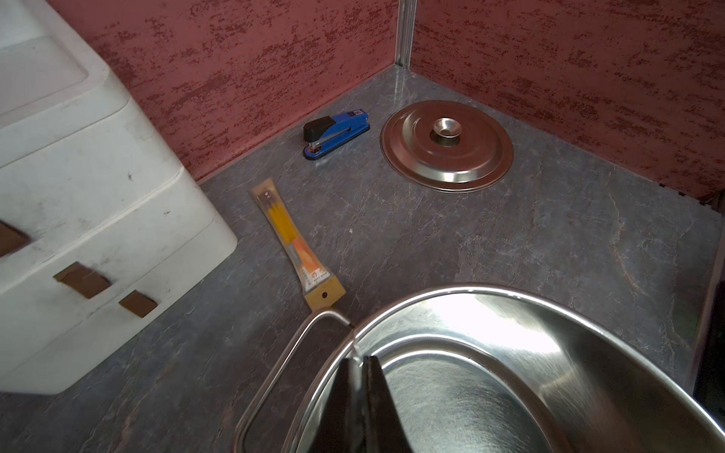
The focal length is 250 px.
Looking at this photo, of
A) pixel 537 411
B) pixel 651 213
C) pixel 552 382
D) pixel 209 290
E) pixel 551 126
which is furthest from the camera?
pixel 551 126

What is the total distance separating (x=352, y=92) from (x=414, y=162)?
0.912 ft

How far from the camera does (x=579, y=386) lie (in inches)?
8.14

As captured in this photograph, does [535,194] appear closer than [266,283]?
No

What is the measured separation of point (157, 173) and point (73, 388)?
277 mm

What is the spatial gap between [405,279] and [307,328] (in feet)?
0.737

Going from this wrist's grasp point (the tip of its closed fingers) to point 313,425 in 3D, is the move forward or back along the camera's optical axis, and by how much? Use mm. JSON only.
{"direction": "forward", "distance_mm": 64}

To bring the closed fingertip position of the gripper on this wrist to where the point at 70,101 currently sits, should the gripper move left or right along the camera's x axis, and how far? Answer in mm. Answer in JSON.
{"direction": "left", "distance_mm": 219}

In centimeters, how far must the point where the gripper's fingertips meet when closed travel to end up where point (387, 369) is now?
24.3

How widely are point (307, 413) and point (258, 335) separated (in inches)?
8.28

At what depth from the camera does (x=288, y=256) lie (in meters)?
0.395

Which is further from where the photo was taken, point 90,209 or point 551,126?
point 551,126

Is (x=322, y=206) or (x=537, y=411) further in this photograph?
(x=322, y=206)

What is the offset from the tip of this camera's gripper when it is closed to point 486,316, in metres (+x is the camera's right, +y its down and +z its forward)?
(0.107, 0.022, 0.120)

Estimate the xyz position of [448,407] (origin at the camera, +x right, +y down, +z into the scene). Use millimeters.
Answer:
(99, 192, 287)

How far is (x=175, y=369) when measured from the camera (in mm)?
315

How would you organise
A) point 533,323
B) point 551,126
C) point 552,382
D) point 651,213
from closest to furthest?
point 533,323 → point 552,382 → point 651,213 → point 551,126

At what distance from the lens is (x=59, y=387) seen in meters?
0.299

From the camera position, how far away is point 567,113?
0.556m

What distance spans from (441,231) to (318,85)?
438 mm

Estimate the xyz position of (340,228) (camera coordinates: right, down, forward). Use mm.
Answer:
(-32, 7, 421)

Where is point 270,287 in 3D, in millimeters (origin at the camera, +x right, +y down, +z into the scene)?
(-129, 85, 370)

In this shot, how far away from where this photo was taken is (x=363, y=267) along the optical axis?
0.384 m

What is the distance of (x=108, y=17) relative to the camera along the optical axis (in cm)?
31.7

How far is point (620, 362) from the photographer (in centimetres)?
17.0

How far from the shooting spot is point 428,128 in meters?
0.528

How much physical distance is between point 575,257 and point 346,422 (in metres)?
0.459
